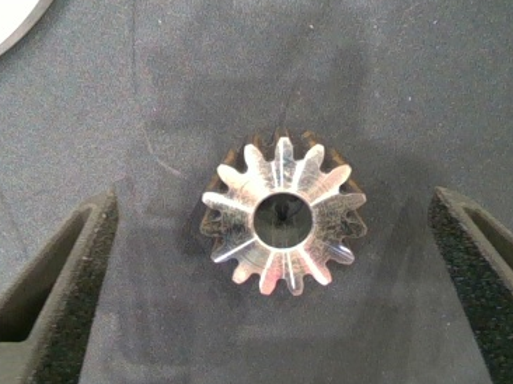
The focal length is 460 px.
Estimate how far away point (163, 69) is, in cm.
12.9
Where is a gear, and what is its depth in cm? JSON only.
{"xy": [286, 215], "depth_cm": 12.3}
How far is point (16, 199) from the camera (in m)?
0.145
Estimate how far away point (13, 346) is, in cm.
7.5
